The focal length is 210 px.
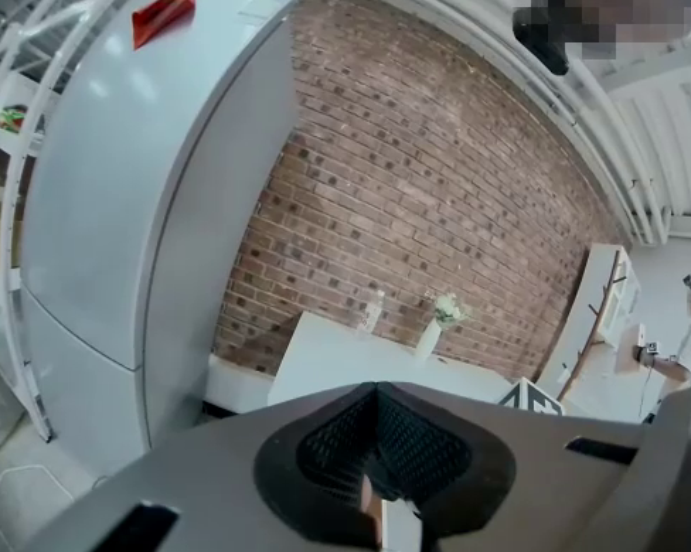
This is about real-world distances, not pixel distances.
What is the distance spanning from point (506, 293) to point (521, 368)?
0.67 metres

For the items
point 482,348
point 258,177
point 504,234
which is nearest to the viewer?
point 258,177

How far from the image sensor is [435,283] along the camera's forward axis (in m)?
0.99

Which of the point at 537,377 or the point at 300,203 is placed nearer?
the point at 300,203

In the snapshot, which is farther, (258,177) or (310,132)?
(310,132)

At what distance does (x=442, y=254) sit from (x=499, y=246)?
374 mm

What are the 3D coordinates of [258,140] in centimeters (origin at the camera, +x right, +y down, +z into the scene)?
(-26.0, -38.9, 54.9)

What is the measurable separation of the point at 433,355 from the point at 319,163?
107.9 cm

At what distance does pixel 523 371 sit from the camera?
3.857 feet

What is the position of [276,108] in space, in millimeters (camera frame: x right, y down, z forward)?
(-214, -491, 530)

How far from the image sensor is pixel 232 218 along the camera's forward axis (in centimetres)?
64.3

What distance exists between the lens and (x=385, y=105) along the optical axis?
32.36 inches

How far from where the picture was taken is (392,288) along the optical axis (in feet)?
3.18

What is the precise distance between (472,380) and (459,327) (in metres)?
0.29

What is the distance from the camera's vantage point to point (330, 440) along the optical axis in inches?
2.60

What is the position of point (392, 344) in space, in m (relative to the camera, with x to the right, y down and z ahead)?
(0.220, 0.327, 0.965)

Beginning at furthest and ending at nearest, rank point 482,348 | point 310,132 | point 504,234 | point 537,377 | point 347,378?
point 537,377
point 482,348
point 504,234
point 310,132
point 347,378

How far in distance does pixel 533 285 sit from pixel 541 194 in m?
0.59

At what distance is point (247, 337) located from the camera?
0.94m

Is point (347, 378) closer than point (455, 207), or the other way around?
point (347, 378)

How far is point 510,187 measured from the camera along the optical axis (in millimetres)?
939

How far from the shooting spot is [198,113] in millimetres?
272

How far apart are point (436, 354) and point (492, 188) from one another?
954 mm
